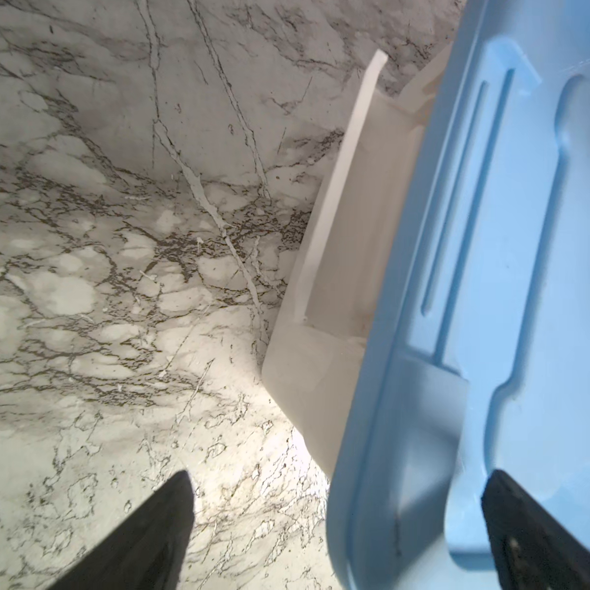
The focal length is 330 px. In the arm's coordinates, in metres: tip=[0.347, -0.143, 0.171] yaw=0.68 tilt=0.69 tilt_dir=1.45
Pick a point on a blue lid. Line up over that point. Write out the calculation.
Blue lid: at (560, 207)
Where the gripper would land: (333, 493)
Gap right in the image ≈ 0.091 m
Gap up in the image ≈ 0.085 m
Image right, in the arm's axes = (cos(yaw), sin(yaw)) = (cos(0.68), sin(0.68)) = (0.778, 0.629)
Image up, in the arm's axes = (-sin(yaw), cos(yaw)) = (-0.629, 0.778)
Move = gap right * image right + gap up * image up = 0.091 * (0.778, 0.629) + 0.085 * (-0.629, 0.778) = (0.017, 0.123) m
Target = tip + move = (0.347, -0.143) + (0.017, 0.123) = (0.364, -0.020) m
Length of the move = sqrt(0.017^2 + 0.123^2) = 0.124 m
Already lined up (within 0.02 m)? 0.124 >= 0.02, so no
